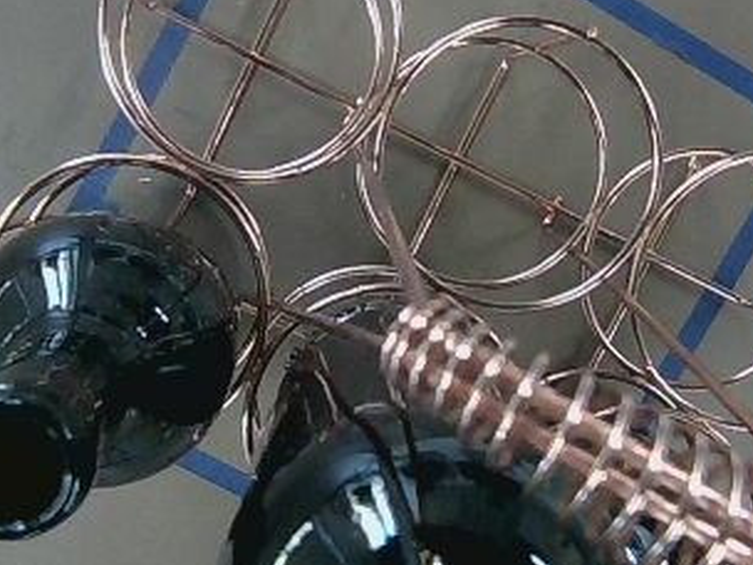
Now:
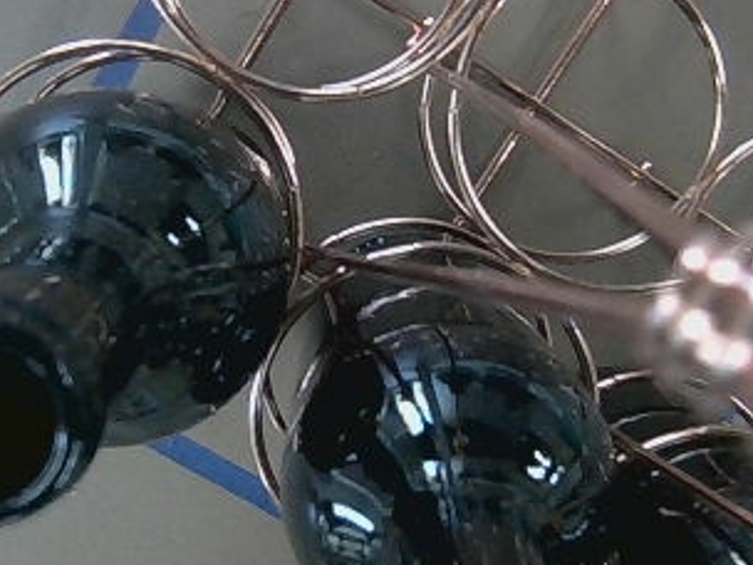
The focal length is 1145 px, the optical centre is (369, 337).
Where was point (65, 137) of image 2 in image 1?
moved
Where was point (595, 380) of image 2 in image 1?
hidden
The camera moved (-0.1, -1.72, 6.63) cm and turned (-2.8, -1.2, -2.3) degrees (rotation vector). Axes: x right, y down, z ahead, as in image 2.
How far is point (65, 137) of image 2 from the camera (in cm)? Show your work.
In image 1: it moved, so can't triangulate
Estimated depth ≈ 23.1 cm
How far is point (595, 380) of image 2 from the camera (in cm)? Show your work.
In image 1: hidden, so can't triangulate
Estimated depth ≈ 38.5 cm
